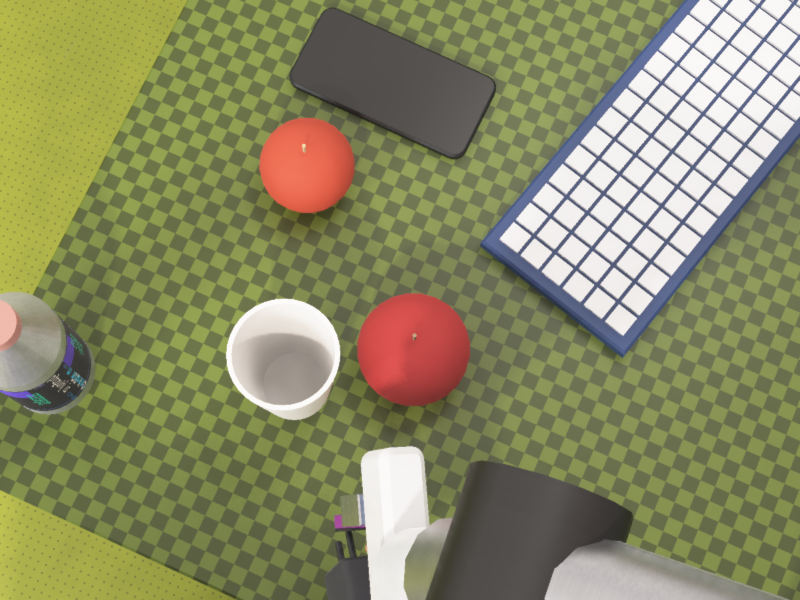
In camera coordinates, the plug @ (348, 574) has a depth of 34 inches.
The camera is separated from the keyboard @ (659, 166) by 40 inches.
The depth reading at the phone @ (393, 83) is 41 inches.
